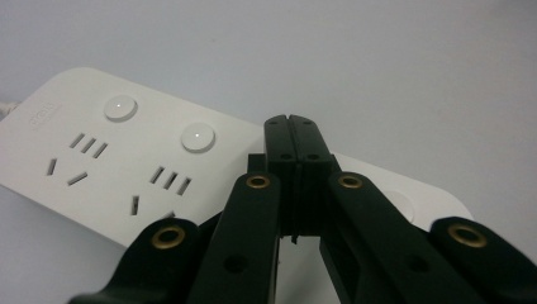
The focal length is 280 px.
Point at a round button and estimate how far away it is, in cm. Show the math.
Location: (122, 105)
Opposite edges: (106, 115), (134, 101)
Apparent size = sqrt((134 - 106)**2 + (115 - 101)**2) = 31 px
Real size ~ 1.4 cm
Distance from the camera = focal length * real size / apparent size = 280 * 1.4 / 31 = 12.6 cm
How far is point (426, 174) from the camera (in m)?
0.146
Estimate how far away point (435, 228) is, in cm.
6.1
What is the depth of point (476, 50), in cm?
19.8
